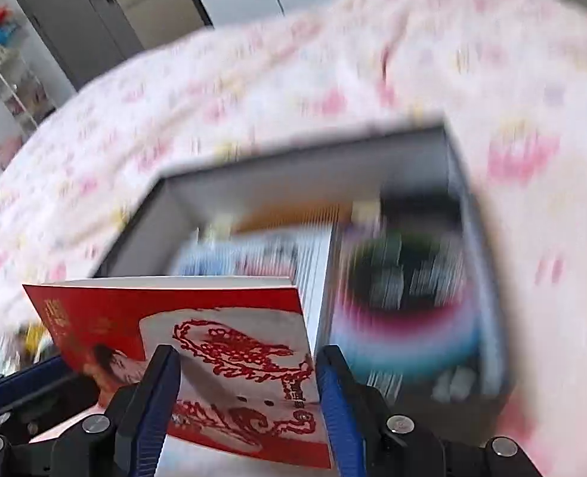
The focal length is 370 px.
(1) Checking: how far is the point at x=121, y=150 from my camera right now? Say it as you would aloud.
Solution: Sixty-six centimetres
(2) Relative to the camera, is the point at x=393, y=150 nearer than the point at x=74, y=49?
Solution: Yep
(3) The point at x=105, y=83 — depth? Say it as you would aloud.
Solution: One hundred thirteen centimetres
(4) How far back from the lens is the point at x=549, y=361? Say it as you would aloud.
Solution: Nineteen centimetres
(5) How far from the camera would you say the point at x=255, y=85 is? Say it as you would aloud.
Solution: Seventy centimetres
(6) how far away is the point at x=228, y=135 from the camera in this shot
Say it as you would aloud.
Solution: Fifty-eight centimetres
